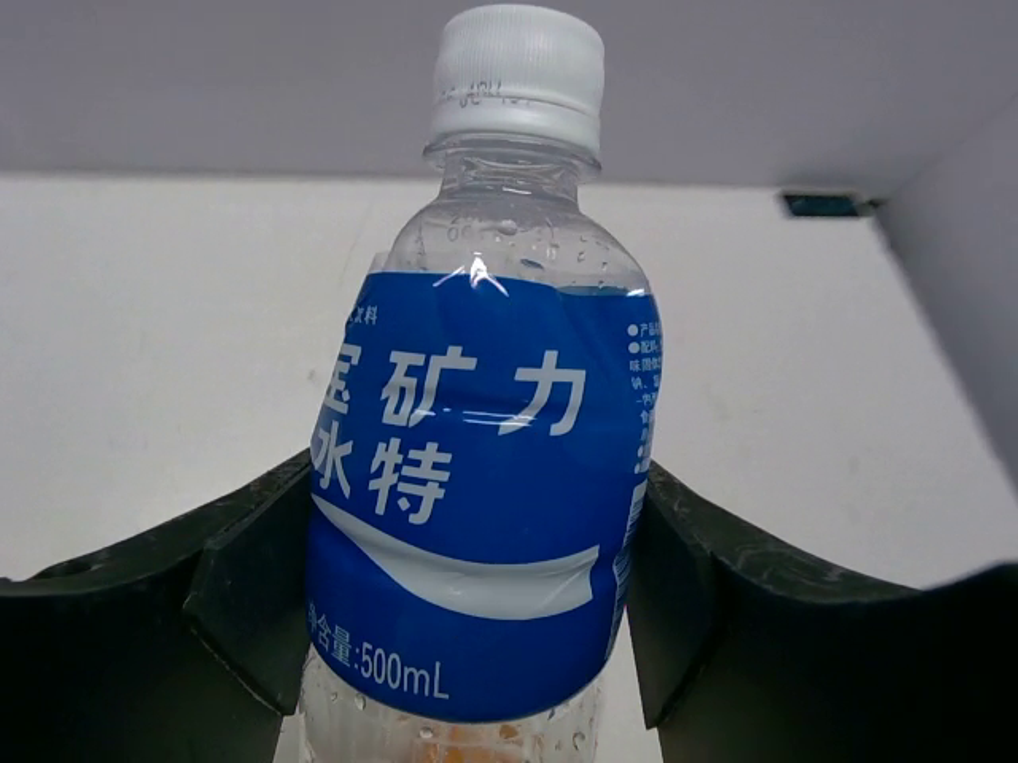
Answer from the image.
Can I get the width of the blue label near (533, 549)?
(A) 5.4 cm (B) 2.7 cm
(A)
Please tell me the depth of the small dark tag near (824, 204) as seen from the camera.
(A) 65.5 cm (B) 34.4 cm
(A)
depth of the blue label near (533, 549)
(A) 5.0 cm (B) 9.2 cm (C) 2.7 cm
(B)
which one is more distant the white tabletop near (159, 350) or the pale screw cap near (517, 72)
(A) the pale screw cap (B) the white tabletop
(B)
